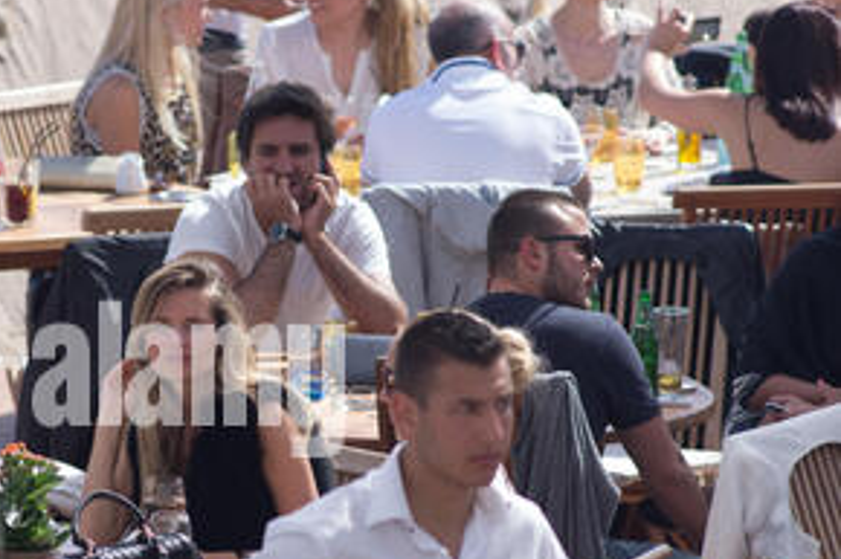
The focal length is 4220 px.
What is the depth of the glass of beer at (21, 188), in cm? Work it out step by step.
Opposite edges: (22, 162), (22, 225)
Physical size ≈ 22.0 cm
Size in the image = 225 - 162 = 63 px
Depth = focal length × physical size / size in the image = 4220 × 22.0 / 63 = 1473.7 cm
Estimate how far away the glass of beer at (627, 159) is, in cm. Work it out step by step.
Opposite edges: (632, 133), (626, 192)
Physical size ≈ 22.3 cm
Size in the image = √((632 - 626)² + (192 - 133)²) = 59 px
Depth = focal length × physical size / size in the image = 4220 × 22.3 / 59 = 1595.0 cm
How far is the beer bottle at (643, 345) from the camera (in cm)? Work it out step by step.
Opposite edges: (644, 288), (654, 391)
Physical size ≈ 28.3 cm
Size in the image = √((654 - 644)² + (391 - 288)²) = 103 px
Depth = focal length × physical size / size in the image = 4220 × 28.3 / 103 = 1159.5 cm
